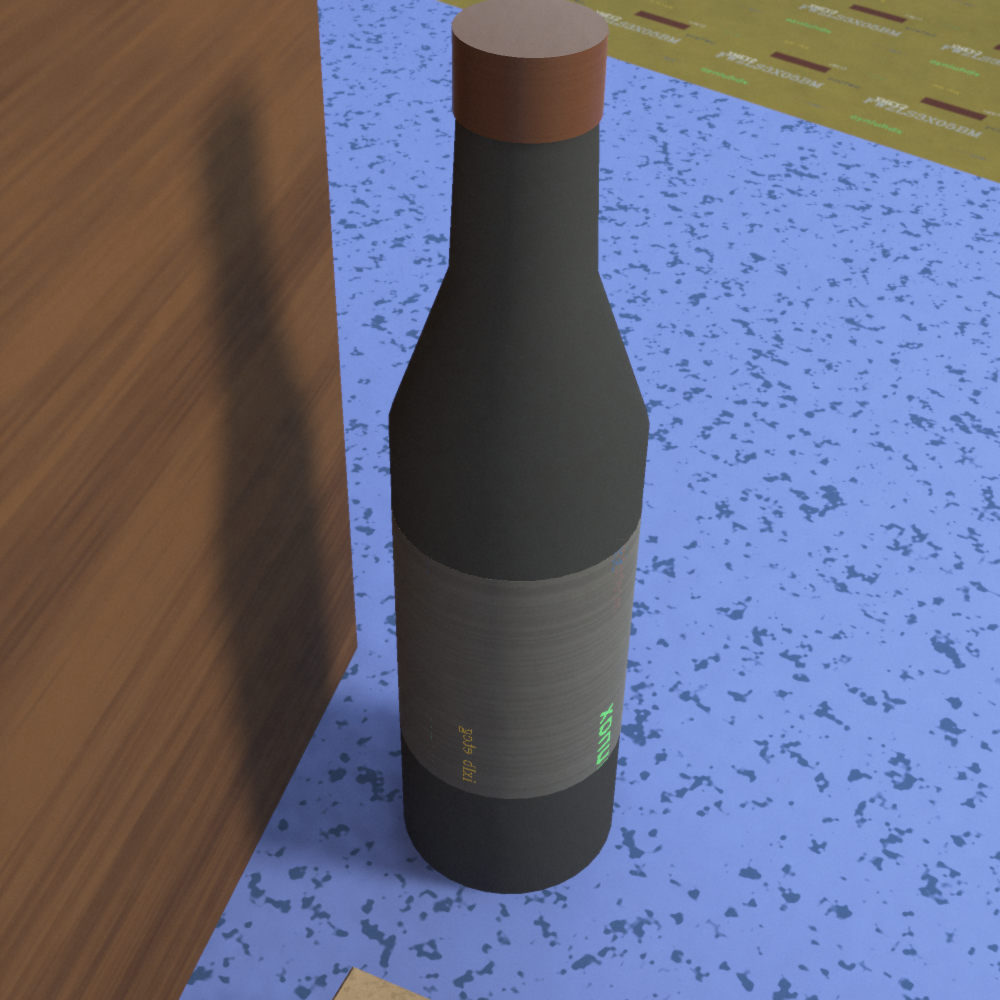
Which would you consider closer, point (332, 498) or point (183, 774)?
point (183, 774)

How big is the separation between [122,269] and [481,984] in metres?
0.21

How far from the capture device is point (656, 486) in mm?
552

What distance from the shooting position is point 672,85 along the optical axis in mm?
819

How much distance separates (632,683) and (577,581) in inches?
5.44

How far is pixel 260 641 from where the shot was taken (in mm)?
397

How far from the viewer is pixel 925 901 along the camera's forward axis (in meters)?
0.41

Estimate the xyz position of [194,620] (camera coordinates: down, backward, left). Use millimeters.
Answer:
(28, -351, 70)

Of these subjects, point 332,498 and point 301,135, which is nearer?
point 301,135

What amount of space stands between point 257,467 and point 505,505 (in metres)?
0.07

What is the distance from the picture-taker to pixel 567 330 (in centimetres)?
31.6

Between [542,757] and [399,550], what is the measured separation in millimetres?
66

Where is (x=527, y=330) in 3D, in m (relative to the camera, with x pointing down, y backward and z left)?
(-0.035, -0.314, -0.006)

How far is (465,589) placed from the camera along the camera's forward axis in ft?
1.13

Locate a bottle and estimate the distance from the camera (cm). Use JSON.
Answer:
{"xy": [517, 474], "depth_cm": 32.4}

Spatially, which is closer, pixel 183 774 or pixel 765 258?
pixel 183 774

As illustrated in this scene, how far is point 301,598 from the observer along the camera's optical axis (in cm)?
42.3

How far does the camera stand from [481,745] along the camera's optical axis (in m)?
0.38
